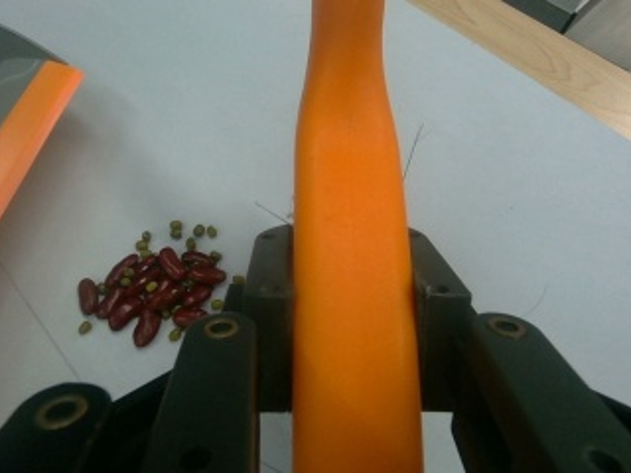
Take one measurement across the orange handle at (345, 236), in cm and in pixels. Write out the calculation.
Physical span: about 2.3 cm
Opposite edges: (295, 238), (407, 234)
Span in pixels = sqrt((407 - 295)^2 + (238 - 234)^2) = 112 px
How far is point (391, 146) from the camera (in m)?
0.10
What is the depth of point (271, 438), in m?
0.15
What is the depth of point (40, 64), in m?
0.20
